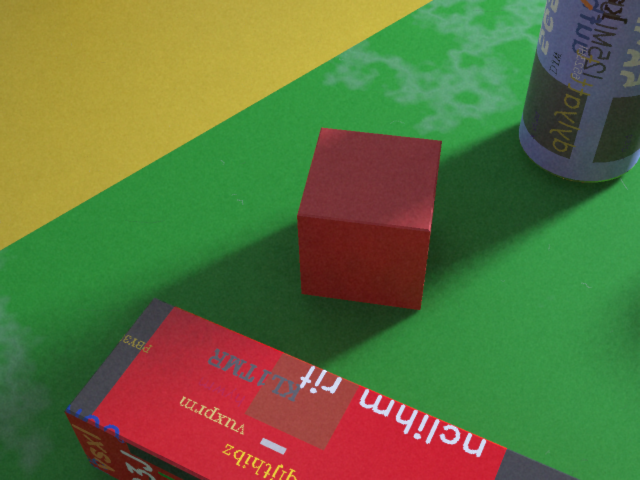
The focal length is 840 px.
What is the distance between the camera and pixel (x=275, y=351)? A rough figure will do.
Depth: 26 centimetres.
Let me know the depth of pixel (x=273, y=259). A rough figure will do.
The camera is 34 centimetres from pixel (x=273, y=259).
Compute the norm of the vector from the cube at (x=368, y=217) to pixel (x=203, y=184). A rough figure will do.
About 10 centimetres.
